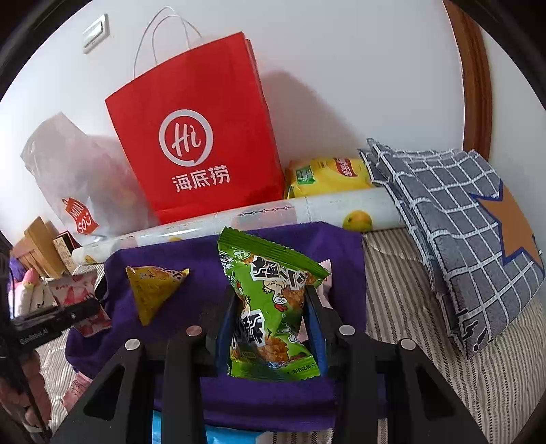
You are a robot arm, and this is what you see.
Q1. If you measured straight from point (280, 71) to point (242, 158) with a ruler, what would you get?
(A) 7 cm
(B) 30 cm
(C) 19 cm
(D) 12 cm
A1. C

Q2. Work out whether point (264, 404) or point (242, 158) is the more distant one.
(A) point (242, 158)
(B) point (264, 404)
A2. A

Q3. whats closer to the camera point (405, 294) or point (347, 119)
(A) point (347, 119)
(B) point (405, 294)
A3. B

